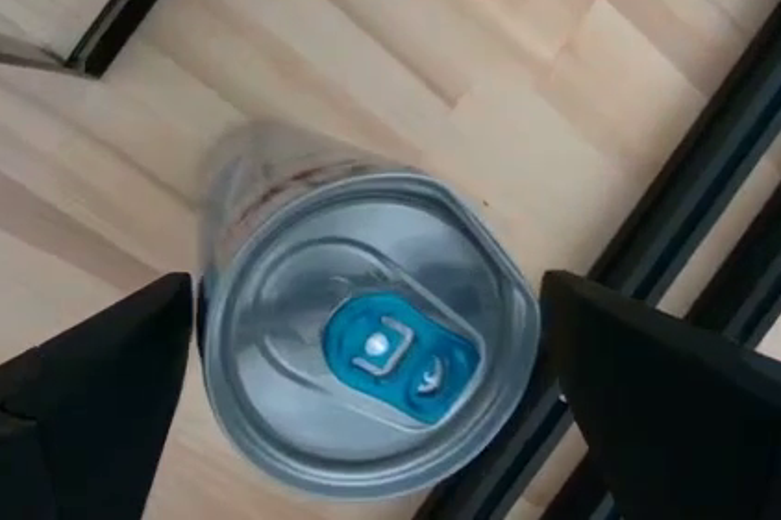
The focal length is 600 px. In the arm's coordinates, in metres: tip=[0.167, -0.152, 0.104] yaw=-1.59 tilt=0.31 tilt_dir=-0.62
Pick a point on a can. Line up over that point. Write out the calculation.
Can: pixel (369, 319)
Where the gripper would land: (375, 293)
Offset right in the image ≈ -0.007 m
Offset up in the image ≈ 0.003 m
Image right, in the arm's axes = (cos(yaw), sin(yaw)) = (cos(-1.59), sin(-1.59)) = (-0.019, -1.000)
Image up, in the arm's axes = (-sin(yaw), cos(yaw)) = (1.000, -0.019)
Move = offset right × image right + offset up × image up = -0.007 × (-0.019, -1.000) + 0.003 × (1.000, -0.019) = (0.003, 0.007) m
Target = tip + move = (0.167, -0.152) + (0.003, 0.007) = (0.170, -0.145) m
Distance to move = √(0.003² + 0.007²) = 0.008 m
Lined up already (within 0.02 m)? 0.008 < 0.02, so yes
